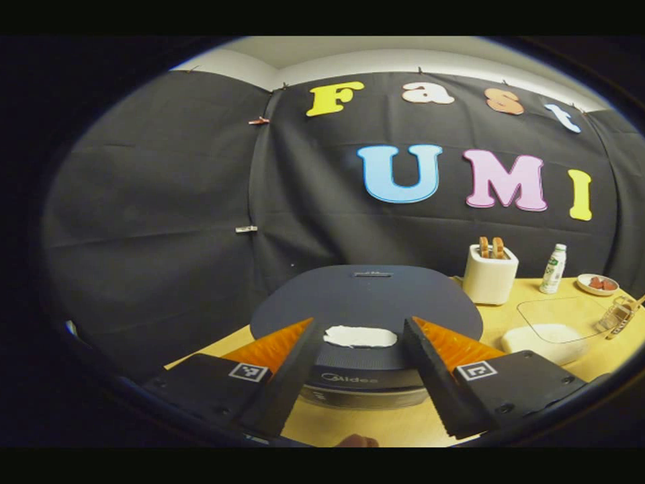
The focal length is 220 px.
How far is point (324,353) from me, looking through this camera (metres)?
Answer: 0.137
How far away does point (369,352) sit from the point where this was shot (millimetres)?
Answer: 133
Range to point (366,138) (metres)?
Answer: 0.765
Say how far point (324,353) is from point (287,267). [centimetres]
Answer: 94.4
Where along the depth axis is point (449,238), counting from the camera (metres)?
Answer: 0.725
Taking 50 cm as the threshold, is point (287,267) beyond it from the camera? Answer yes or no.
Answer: Yes
